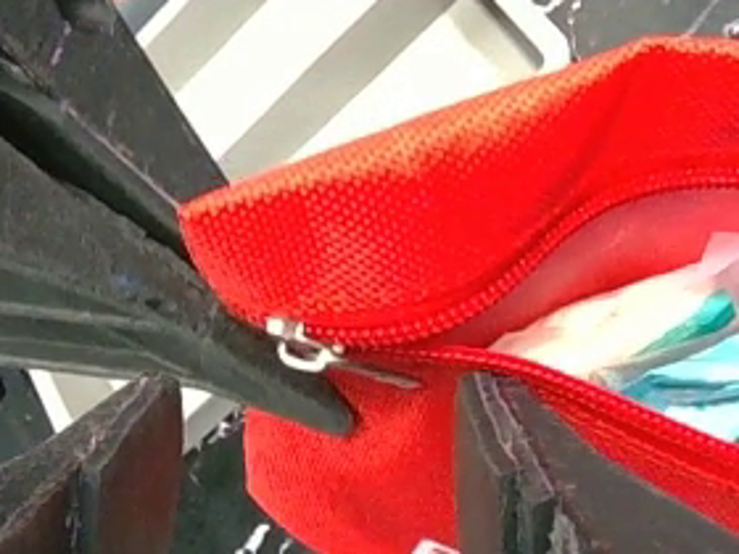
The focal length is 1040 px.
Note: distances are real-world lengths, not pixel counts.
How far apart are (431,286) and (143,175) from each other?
0.155 ft

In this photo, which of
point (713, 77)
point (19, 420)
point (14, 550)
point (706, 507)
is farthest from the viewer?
point (19, 420)

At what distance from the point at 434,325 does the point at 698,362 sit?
0.056 m

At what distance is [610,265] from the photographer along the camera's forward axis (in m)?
0.164

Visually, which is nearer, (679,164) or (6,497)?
(6,497)

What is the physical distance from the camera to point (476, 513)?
13.5 centimetres

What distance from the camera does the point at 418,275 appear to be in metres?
0.130

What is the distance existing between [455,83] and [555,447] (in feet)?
0.920

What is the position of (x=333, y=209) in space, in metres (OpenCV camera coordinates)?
(-0.004, -0.008, 0.126)

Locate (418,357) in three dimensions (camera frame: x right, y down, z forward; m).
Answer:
(0.007, 0.012, 0.153)

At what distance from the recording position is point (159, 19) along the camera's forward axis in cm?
40.8

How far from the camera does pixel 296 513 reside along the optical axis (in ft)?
0.653

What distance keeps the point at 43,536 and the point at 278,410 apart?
0.086 metres

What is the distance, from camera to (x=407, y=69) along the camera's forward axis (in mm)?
386

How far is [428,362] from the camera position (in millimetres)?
157

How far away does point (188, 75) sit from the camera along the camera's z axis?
0.433 metres

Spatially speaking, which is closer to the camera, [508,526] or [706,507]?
[508,526]

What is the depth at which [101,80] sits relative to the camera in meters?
0.146

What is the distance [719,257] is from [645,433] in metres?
0.035

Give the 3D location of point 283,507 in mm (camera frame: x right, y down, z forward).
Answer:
(-16, 44, 200)

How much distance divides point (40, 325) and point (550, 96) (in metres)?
0.100

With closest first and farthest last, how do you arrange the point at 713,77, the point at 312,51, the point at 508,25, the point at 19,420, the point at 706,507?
1. the point at 713,77
2. the point at 706,507
3. the point at 508,25
4. the point at 312,51
5. the point at 19,420

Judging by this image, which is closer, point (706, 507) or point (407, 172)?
point (407, 172)
